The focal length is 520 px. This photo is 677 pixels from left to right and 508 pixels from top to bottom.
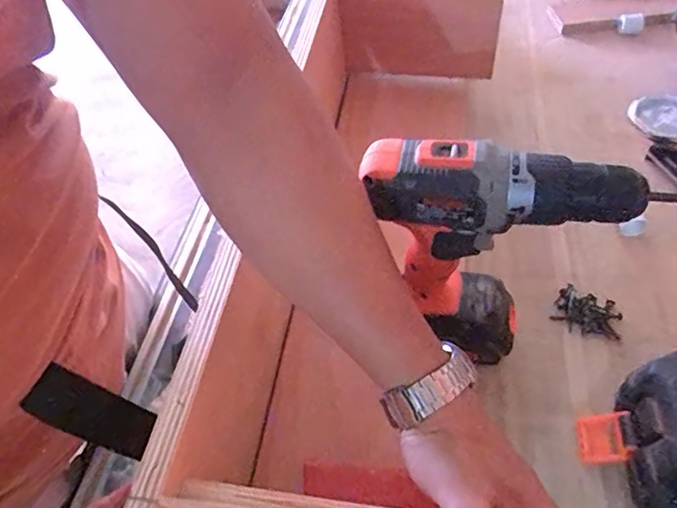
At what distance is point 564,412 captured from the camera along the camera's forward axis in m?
0.467

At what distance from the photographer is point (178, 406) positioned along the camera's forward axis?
330 millimetres

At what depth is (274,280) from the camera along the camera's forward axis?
1.091 ft

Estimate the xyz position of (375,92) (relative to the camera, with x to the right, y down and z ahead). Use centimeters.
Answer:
(5.7, -24.7, 78.1)

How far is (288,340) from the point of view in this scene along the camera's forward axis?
0.496 m

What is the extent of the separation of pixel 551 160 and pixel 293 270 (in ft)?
0.598

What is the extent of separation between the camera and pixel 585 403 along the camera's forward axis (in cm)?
47.0

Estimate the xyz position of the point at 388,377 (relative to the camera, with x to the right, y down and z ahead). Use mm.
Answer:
(31, 75, 318)

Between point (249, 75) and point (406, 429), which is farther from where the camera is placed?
point (406, 429)

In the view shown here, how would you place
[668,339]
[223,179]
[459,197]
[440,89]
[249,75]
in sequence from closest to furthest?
[249,75]
[223,179]
[459,197]
[668,339]
[440,89]

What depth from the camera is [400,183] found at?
1.146 ft

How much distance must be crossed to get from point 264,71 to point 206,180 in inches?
2.99

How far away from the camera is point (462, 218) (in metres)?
0.353

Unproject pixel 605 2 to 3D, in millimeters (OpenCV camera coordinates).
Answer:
(432, -407, 806)

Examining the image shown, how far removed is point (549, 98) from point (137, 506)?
2.295 feet

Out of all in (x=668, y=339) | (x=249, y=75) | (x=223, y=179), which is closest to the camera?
(x=249, y=75)

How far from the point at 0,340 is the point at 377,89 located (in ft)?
2.105

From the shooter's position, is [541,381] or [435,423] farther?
[541,381]

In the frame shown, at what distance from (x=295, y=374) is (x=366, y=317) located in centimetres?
19.4

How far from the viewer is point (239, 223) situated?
316 millimetres

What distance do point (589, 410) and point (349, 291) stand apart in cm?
28.9

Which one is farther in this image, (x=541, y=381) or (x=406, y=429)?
(x=541, y=381)

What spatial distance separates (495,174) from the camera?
13.09 inches
